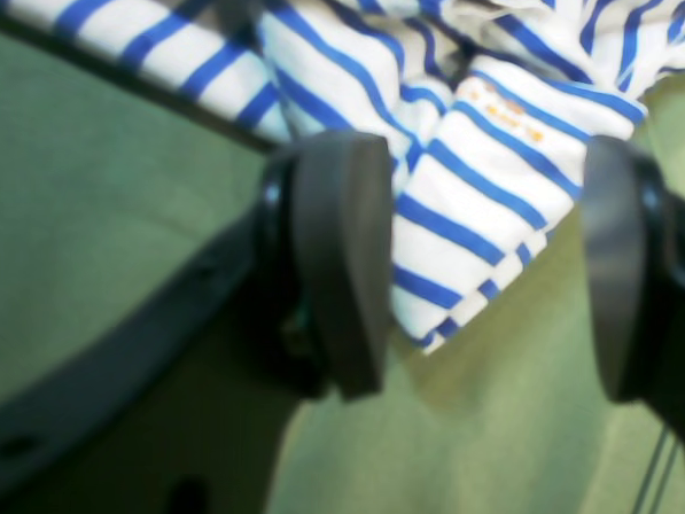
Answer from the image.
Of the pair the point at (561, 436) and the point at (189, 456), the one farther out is the point at (561, 436).
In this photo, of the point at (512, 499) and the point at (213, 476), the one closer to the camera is the point at (213, 476).
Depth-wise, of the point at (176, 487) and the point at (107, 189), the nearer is the point at (176, 487).
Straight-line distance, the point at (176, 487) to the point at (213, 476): 0.7 cm.
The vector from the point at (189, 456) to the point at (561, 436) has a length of 17.3 cm.
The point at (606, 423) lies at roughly 21.8 cm from the camera.
